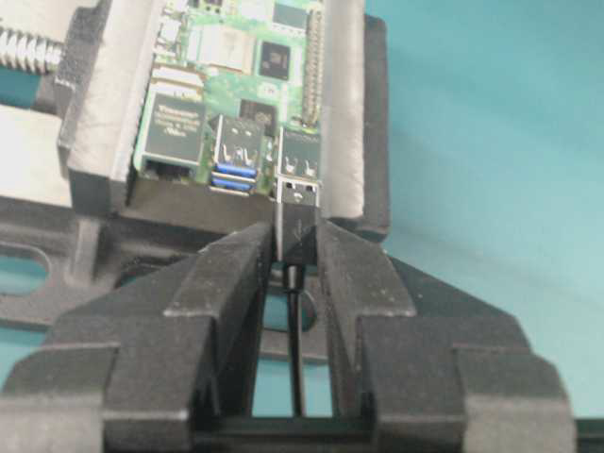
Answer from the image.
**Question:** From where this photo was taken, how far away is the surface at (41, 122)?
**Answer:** 21.5 cm or so.

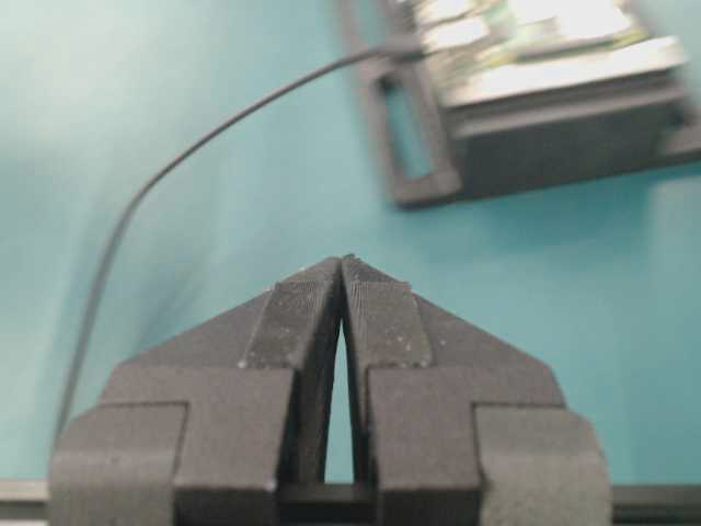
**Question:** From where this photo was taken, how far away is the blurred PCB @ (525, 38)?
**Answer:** 31.4 cm or so.

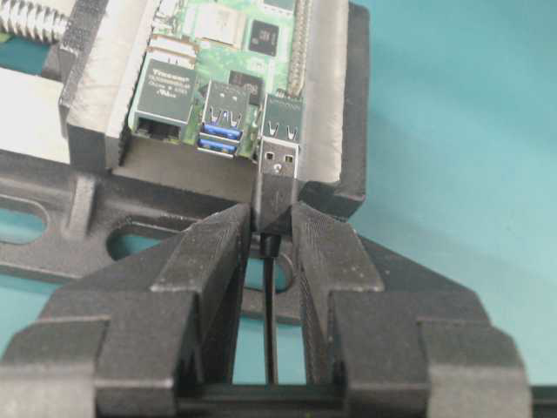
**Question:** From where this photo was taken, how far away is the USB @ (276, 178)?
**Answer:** 17.9 cm or so.

